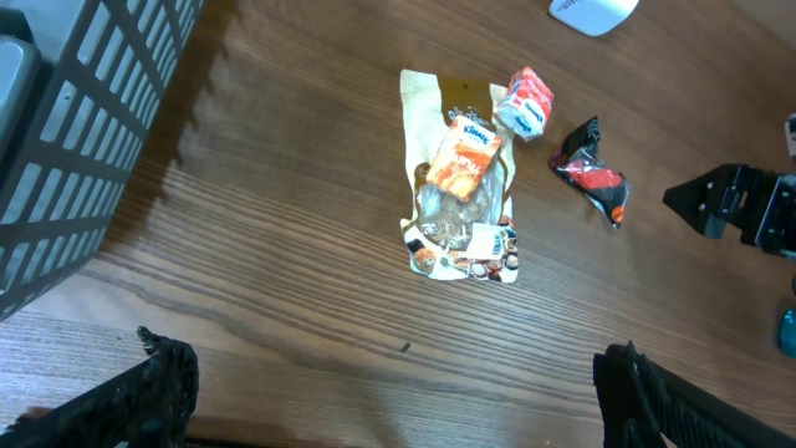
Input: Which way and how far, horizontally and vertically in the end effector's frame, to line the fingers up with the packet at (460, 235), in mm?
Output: right: 66 millimetres, down: 129 millimetres
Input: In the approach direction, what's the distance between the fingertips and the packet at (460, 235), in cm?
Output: about 31.4 centimetres
